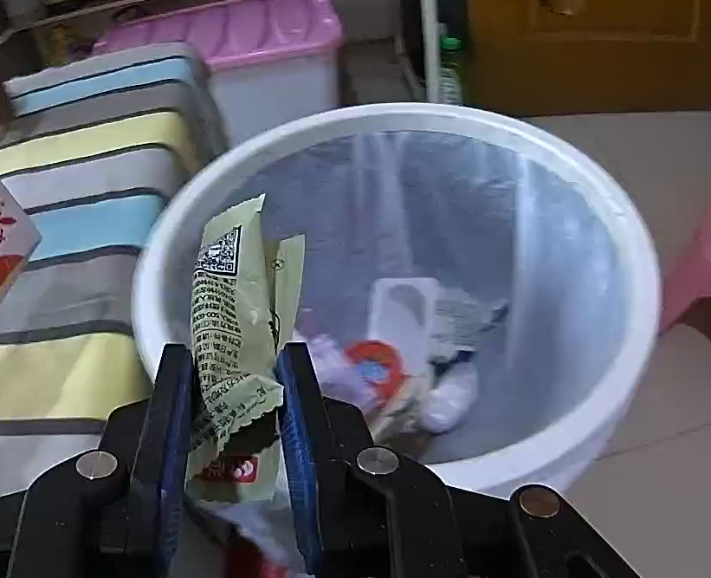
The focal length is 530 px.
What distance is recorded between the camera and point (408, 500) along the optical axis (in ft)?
0.249

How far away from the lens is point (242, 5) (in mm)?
1043

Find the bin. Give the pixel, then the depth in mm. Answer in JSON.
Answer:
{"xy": [622, 209], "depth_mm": 239}

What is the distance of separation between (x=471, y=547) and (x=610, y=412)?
12.1 centimetres

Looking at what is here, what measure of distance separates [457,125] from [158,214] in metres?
0.187

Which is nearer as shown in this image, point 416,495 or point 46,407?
point 416,495

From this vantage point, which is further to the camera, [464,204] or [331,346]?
[464,204]

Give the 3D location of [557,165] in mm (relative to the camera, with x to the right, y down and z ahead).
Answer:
(116, -64, 280)

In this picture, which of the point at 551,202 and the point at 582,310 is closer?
the point at 582,310

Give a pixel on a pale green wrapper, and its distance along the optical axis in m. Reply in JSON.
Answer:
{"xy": [238, 322], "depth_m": 0.130}

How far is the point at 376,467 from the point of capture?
3.24 inches

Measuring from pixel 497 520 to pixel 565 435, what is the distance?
0.333 ft

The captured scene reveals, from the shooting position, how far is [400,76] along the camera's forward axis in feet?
4.573

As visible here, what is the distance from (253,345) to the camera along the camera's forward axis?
129 millimetres

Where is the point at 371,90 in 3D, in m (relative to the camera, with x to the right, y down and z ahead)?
(0.058, -0.521, 1.354)

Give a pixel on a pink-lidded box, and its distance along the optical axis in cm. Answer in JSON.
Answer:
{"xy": [260, 35], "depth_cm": 91.4}

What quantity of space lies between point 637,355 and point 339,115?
8.74 inches

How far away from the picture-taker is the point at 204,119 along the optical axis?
430mm

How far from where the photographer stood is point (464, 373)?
0.353 metres

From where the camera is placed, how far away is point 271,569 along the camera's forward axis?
37.5cm
